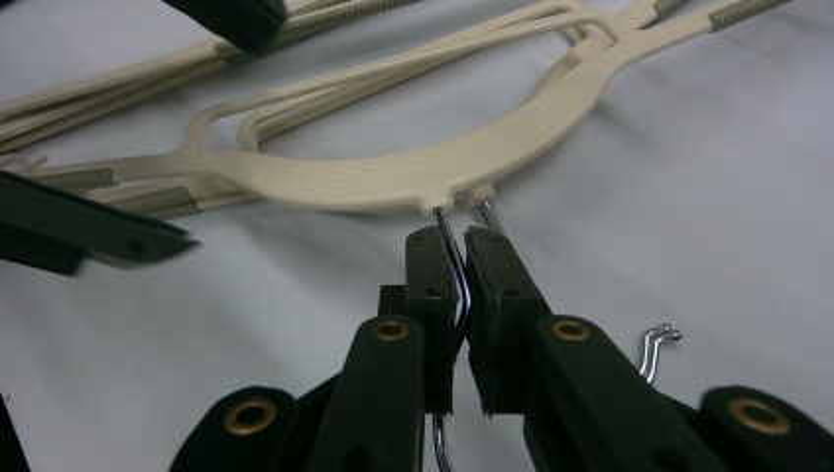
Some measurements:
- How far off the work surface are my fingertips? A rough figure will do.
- 0.03 metres
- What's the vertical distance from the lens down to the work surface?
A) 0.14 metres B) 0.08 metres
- A) 0.14 metres
